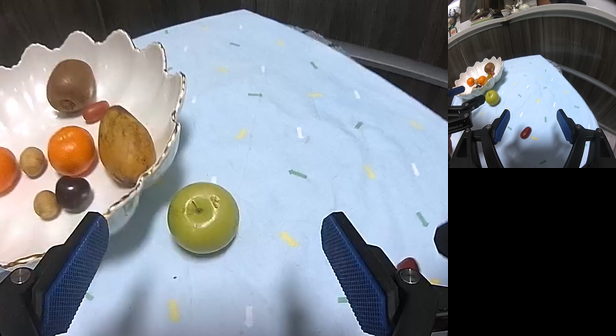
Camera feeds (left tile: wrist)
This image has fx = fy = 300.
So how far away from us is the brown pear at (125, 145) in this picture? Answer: Approximately 20.9 centimetres
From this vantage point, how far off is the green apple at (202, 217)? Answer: Approximately 17.9 centimetres
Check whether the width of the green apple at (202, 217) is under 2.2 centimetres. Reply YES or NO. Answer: NO
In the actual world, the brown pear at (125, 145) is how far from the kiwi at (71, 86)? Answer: Approximately 12.5 centimetres
